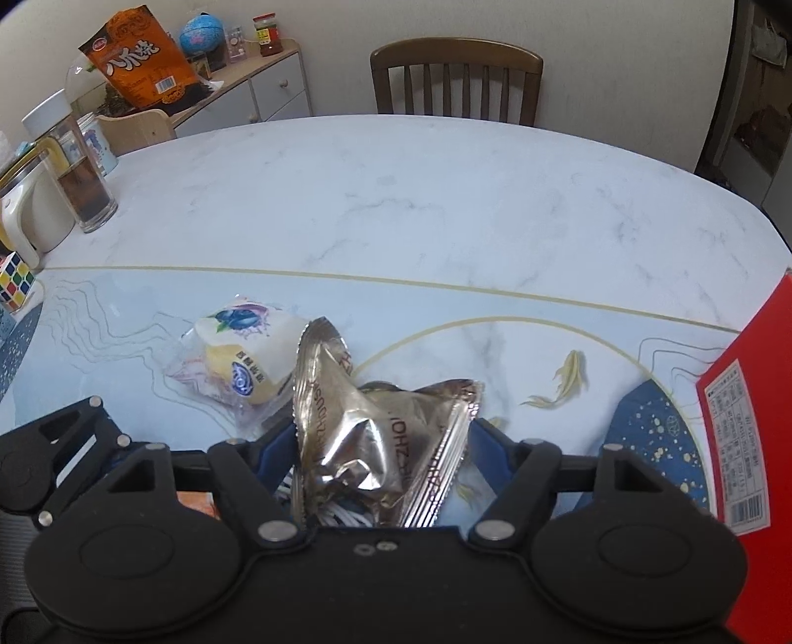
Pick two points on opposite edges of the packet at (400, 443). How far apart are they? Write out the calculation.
True span ≈ 6.4 cm
Opposite edges: (293, 409), (460, 463)
Span in the image = √((460 - 293)² + (463 - 409)²) = 176 px
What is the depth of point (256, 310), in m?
0.188
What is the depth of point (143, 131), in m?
0.482
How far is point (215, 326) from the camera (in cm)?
17.5
